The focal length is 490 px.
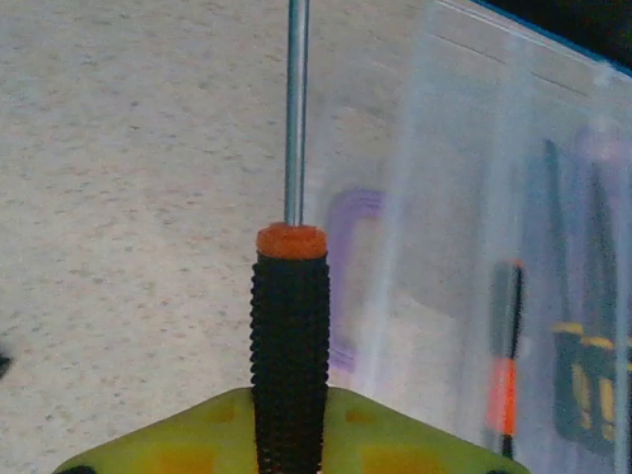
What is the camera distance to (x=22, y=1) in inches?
11.98

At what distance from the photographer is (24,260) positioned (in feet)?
0.893

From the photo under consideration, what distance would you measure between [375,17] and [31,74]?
25.7 cm

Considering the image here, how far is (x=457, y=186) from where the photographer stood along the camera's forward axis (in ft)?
1.247

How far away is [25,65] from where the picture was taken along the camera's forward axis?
11.67 inches

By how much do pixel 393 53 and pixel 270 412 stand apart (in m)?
0.362

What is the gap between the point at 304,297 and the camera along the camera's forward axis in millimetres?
80

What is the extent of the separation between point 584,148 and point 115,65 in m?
0.308

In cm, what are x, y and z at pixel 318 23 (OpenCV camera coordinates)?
(0.2, -16.3, 37.5)

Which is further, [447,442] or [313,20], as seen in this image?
[313,20]

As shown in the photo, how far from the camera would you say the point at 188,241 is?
0.306m

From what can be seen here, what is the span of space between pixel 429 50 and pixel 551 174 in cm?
12.4

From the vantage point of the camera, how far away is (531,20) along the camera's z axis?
0.465 meters

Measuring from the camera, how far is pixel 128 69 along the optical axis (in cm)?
31.8

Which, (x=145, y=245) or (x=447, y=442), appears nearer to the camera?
(x=447, y=442)

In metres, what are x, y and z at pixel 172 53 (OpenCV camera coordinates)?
(-0.098, -0.125, 0.330)

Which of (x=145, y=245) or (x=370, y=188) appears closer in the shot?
(x=145, y=245)

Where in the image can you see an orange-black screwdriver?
[289, 370]
